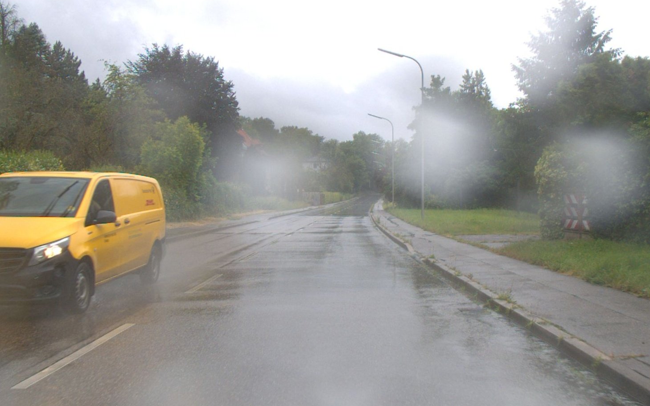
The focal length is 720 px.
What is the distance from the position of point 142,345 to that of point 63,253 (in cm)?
290

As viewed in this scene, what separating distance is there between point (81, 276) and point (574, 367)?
652 cm

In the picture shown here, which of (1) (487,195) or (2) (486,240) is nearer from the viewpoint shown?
(2) (486,240)

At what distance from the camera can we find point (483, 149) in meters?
74.6

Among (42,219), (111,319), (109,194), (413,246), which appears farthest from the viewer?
(413,246)

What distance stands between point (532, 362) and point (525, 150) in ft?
174

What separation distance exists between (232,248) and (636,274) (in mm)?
13913

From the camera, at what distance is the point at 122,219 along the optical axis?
1089 centimetres

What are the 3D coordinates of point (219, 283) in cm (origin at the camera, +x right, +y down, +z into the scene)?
(-195, 141, 1333)

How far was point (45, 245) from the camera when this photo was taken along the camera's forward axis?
971cm

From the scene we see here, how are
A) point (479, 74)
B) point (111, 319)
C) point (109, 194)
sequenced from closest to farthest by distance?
point (111, 319)
point (109, 194)
point (479, 74)

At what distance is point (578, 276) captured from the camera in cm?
1222

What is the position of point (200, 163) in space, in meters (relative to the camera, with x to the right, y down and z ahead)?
(-7.12, -2.14, 41.45)

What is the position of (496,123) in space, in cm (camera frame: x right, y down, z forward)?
(1572, -697, 6527)

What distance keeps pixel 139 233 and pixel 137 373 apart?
5.76 metres

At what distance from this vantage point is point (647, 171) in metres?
16.1

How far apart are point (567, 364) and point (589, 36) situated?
186ft

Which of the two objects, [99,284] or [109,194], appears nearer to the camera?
[99,284]

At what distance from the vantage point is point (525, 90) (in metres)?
57.9

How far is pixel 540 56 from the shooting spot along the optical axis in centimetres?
5799

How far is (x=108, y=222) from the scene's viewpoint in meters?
10.7

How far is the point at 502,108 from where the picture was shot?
66022 millimetres

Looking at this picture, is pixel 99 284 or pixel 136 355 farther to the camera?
pixel 99 284
